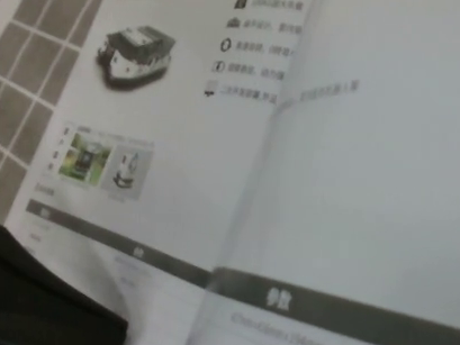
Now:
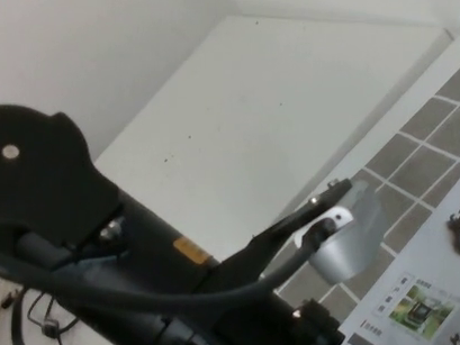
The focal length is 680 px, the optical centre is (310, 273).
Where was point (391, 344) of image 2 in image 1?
[64, 200]
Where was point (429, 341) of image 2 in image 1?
[96, 187]
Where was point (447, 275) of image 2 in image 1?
[102, 115]
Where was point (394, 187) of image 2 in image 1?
[42, 34]
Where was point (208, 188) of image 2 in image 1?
out of view
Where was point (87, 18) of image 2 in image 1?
out of view
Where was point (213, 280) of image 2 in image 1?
moved
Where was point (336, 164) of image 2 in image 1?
out of view
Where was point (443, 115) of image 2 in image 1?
out of view
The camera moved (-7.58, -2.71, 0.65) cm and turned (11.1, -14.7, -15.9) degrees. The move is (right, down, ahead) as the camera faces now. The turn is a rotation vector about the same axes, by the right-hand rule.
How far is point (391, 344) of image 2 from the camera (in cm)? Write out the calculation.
Match in image 1: (64, 200)
Lens distortion: small
With the camera's turn undone = (64, 200) rotated by (-11.1, 14.7, 15.9) degrees = (257, 294)
Disparity in x = 257 - 391 = -134 px
Pixels from centre = 257 - 310 = -53 px
Depth = (focal length * move right - pixels from centre * move ahead) / disparity = (680 * (-7.58) - (-53) * 0.65) / (-134) = (-5154.4 - (-34.45)) / (-134) = -5119.95 / (-134) = 38.2 cm
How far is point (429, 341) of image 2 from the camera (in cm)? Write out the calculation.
Match in image 1: (96, 187)
Lens distortion: small
With the camera's turn undone = (96, 187) rotated by (-11.1, 14.7, 15.9) degrees = (289, 290)
Disparity in x = 289 - 429 = -140 px
Pixels from centre = 289 - 310 = -21 px
Depth = (focal length * move right - pixels from centre * move ahead) / disparity = (680 * (-7.58) - (-21) * 0.65) / (-140) = (-5154.4 - (-13.65)) / (-140) = -5140.75 / (-140) = 36.7 cm
